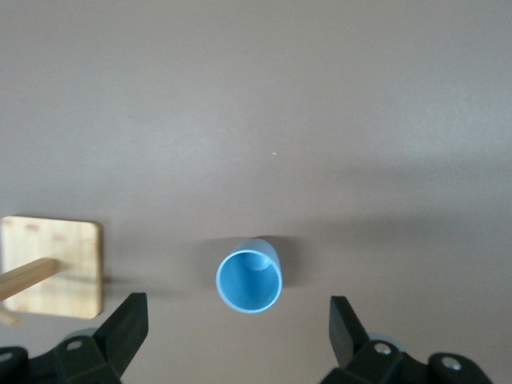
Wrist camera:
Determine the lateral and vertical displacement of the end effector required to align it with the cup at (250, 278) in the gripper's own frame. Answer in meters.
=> left: 0.003; down: 0.086
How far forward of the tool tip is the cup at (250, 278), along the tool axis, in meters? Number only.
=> 0.290
